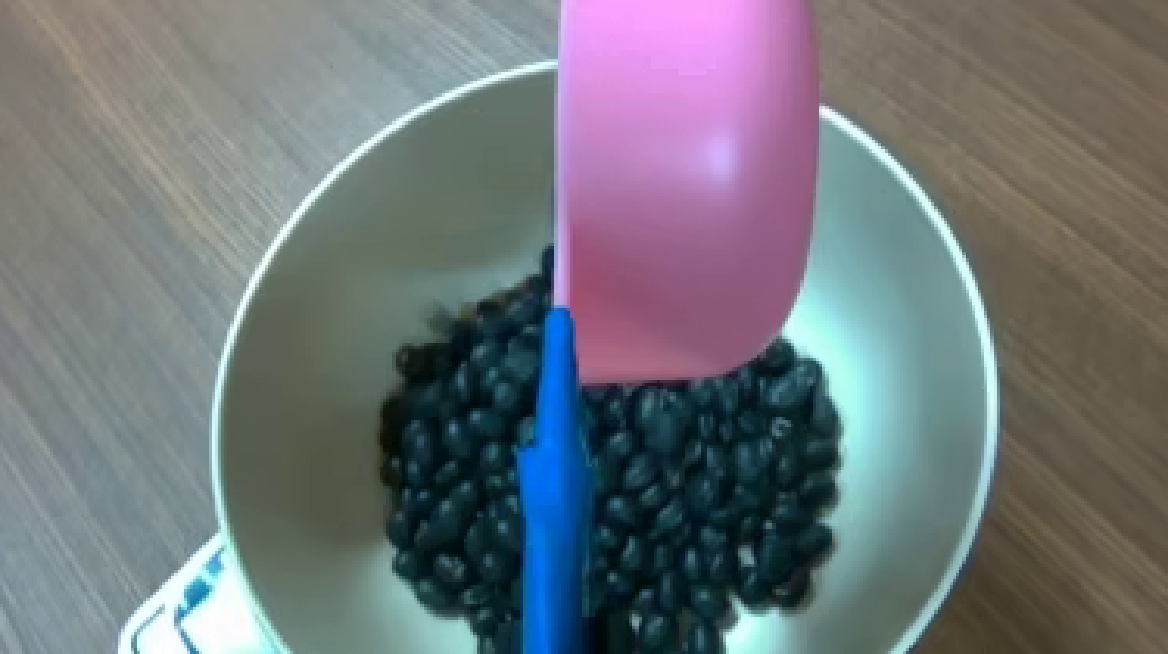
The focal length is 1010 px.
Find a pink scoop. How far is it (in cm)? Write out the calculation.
Pixel: (689, 48)
Edge pixels: (557, 138), (816, 141)
Span in pixels = sqrt((816 - 557)**2 + (141 - 138)**2) = 259 px
Actual span ~ 3.6 cm
Depth = focal length * actual span / span in pixels = 1010 * 3.6 / 259 = 14.0 cm
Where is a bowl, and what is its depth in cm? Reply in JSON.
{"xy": [418, 225], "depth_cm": 26.7}
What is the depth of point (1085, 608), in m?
0.275
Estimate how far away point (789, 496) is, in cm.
25.6
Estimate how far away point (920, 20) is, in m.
0.357
